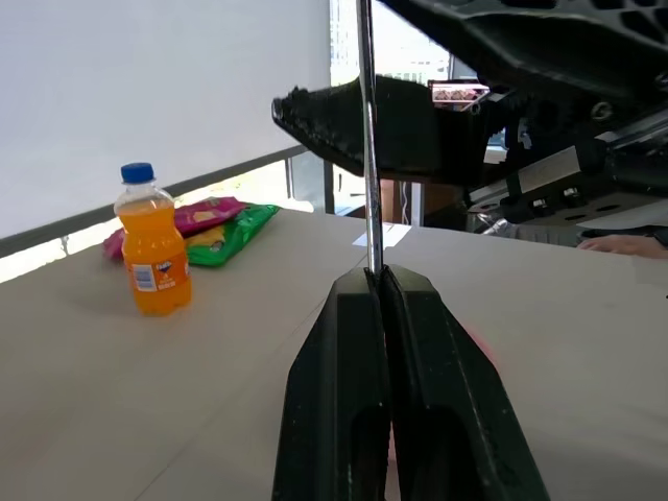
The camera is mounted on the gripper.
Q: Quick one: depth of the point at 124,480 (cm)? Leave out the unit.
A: 27.0
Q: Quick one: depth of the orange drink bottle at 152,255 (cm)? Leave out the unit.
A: 42.0
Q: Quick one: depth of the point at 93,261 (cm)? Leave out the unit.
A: 57.1
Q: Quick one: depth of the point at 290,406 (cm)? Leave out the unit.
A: 6.2
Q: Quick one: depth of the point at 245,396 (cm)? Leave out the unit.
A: 33.9
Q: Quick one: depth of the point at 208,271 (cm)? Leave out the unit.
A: 54.8
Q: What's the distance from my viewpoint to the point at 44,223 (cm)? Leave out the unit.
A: 65.8
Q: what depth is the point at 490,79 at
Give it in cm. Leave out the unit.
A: 7.9
